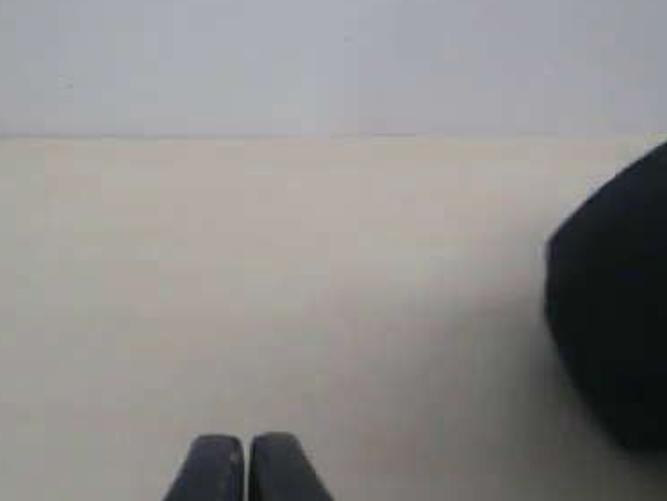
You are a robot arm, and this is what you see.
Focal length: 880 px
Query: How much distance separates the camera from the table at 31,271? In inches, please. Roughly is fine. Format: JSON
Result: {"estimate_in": 22}
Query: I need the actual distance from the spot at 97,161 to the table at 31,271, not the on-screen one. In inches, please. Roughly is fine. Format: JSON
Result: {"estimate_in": 6}
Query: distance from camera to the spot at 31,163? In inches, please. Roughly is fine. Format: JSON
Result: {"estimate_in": 26}
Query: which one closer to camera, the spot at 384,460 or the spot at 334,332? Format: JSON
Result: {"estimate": "spot at 384,460"}
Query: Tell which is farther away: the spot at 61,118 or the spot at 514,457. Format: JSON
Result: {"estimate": "spot at 61,118"}
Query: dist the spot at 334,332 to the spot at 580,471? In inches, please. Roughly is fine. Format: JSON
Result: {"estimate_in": 6}
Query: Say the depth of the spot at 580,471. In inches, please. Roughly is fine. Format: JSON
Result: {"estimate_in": 17}
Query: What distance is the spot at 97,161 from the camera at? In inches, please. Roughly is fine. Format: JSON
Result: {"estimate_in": 26}
